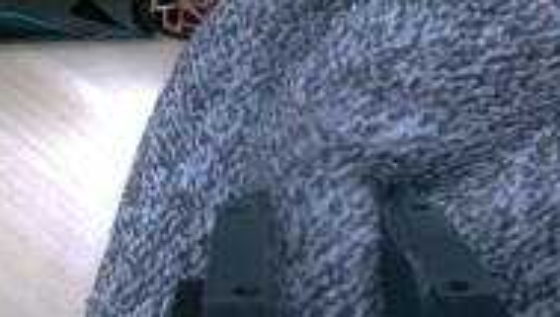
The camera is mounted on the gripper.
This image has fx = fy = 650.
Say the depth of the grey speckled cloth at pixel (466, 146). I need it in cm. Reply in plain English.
In camera coordinates, the grey speckled cloth at pixel (466, 146) has a depth of 8.7 cm.

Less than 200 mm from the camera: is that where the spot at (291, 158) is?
Yes.

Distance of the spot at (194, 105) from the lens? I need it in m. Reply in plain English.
Along the camera's viewing axis, the spot at (194, 105) is 0.100 m out.

